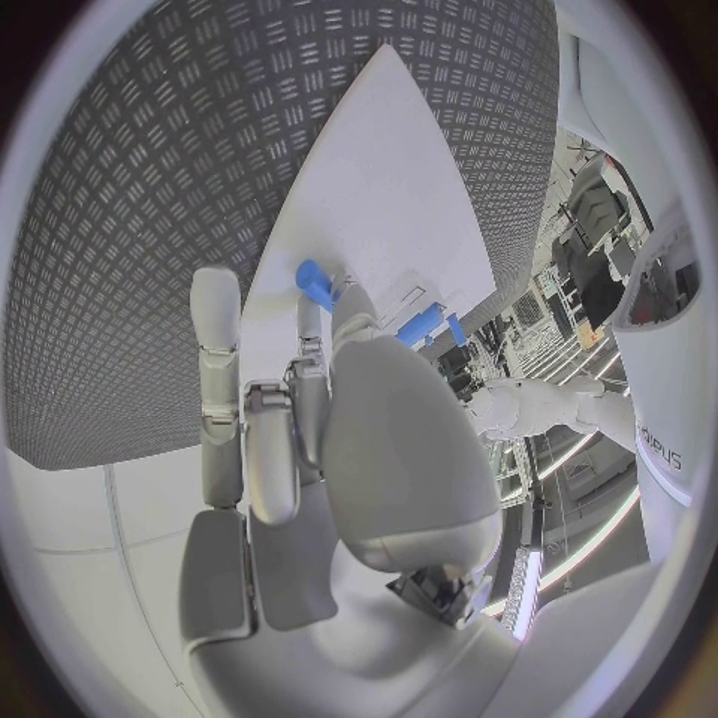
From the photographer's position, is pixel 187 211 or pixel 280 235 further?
pixel 280 235

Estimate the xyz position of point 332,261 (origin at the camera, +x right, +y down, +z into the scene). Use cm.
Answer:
(-1.2, -4.8, 12.1)

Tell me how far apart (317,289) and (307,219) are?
0.034 meters

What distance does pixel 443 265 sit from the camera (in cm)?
17.8

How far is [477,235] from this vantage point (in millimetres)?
159

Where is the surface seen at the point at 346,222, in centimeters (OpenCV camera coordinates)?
(-0.3, -5.9, 10.2)

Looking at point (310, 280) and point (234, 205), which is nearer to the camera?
point (234, 205)

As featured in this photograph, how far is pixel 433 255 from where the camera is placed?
15.8cm

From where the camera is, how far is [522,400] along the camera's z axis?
333mm

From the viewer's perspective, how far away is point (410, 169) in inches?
3.44

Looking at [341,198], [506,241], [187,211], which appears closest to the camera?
[187,211]

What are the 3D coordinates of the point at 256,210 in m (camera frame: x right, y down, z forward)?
(-0.044, -0.054, 0.078)

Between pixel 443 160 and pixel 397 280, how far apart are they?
0.289ft

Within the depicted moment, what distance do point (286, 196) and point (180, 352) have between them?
12.6 cm

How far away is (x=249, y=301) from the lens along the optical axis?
118 mm

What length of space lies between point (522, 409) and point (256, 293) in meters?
0.481

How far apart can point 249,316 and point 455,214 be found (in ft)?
0.527

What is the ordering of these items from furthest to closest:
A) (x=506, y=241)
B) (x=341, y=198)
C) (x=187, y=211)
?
1. (x=506, y=241)
2. (x=341, y=198)
3. (x=187, y=211)

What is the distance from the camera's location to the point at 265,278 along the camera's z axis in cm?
10.9

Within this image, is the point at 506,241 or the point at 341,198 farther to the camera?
the point at 506,241

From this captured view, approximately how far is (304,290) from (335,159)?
0.198 ft

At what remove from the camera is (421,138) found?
0.241 feet

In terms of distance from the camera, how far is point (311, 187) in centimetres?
7.9
